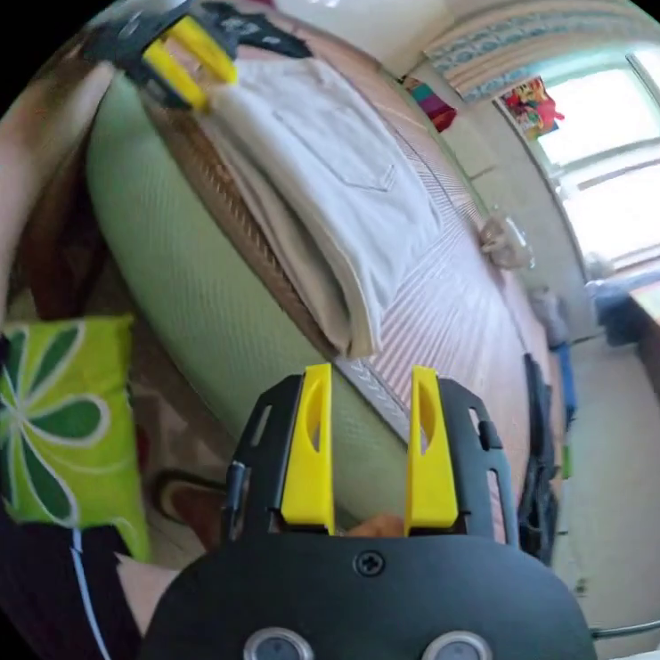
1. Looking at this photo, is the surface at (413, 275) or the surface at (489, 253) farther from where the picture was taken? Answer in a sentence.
That would be the surface at (489, 253).
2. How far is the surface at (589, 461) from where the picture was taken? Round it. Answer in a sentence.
It's 35 inches away.
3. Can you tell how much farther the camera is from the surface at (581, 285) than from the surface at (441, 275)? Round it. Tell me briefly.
About 39 inches.
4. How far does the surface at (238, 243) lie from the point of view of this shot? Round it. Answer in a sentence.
It's 11 inches away.
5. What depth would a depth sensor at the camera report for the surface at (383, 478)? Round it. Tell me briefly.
Depth: 11 inches.
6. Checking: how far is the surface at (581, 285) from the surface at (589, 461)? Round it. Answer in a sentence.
The distance is about 63 inches.
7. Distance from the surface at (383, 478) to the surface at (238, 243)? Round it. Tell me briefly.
Roughly 13 inches.
